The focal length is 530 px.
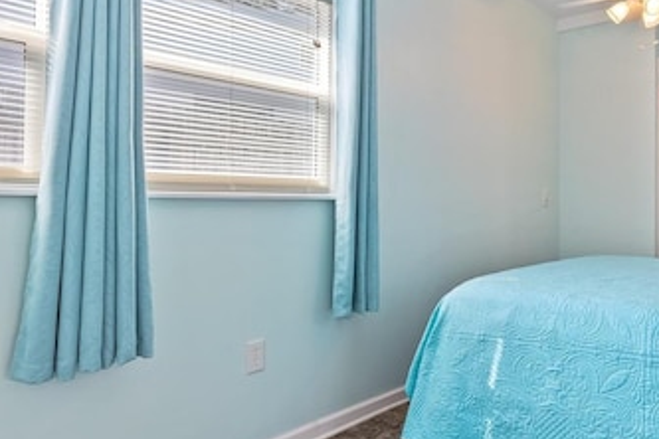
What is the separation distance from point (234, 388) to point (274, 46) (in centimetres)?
138

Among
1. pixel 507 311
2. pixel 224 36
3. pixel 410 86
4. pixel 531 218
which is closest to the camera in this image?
pixel 507 311

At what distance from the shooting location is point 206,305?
2097 millimetres

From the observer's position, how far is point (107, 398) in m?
1.90

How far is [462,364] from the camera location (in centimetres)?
174

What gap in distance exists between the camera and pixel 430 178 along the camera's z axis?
2841mm

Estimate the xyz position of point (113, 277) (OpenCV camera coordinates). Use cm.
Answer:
(-61, 17, 177)

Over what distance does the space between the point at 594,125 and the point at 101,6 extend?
10.5 ft

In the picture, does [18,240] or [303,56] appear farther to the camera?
[303,56]

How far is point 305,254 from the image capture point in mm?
2369

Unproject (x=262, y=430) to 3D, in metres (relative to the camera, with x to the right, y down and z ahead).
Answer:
(-0.24, 0.84, 2.26)

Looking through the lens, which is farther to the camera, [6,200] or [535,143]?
[535,143]

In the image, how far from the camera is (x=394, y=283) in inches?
106

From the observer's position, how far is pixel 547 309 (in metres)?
1.57

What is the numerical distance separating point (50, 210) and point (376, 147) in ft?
4.22

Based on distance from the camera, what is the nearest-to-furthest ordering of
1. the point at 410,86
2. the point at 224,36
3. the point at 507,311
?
the point at 507,311
the point at 224,36
the point at 410,86

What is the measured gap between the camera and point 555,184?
376cm

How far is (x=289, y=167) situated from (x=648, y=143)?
2573mm

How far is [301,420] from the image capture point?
7.79 ft

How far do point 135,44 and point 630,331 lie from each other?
1.74 metres

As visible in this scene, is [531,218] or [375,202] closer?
[375,202]

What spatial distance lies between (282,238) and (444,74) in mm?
1353

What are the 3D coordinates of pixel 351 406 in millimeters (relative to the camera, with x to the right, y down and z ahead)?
(126, 873, 2549)
